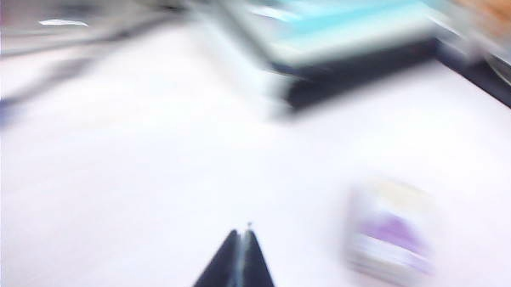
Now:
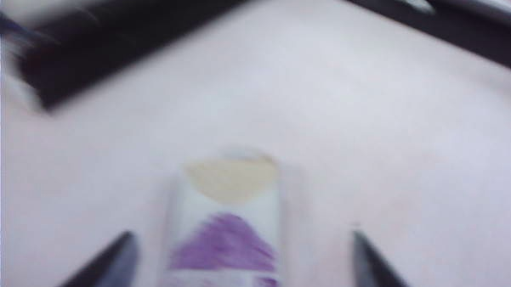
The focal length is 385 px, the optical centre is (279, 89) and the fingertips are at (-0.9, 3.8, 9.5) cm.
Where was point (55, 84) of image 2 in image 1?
[296, 105]
